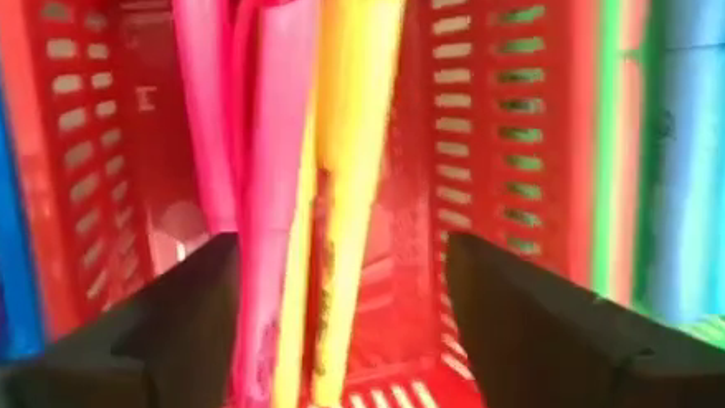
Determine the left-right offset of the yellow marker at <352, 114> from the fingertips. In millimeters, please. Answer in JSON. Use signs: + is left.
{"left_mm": -1}
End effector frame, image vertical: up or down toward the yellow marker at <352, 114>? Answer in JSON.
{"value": "up"}
